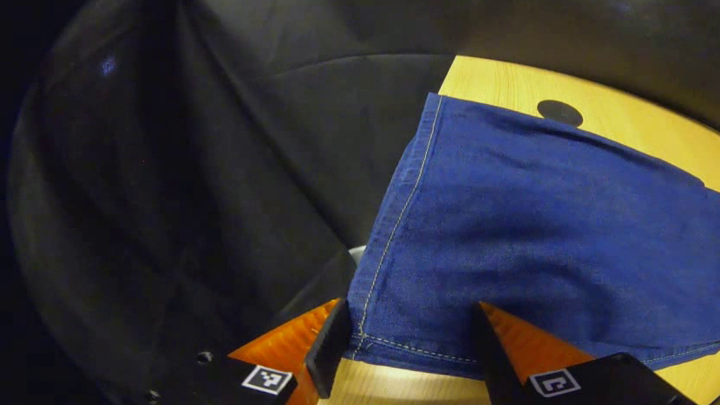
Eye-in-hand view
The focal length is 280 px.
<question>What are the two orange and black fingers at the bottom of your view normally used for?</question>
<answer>They are used for gripping and holding objects.</answer>
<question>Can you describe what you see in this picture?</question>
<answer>A piece of blue fabric with pale stitching lies on a light wooden surface beside black cloth, with my two orange and black gripper fingers in the foreground.</answer>
<question>I'm trying to tell which is farther from the camera, point (534, 219) or the point @ (416, 344).</question>
<answer>point (534, 219)</answer>
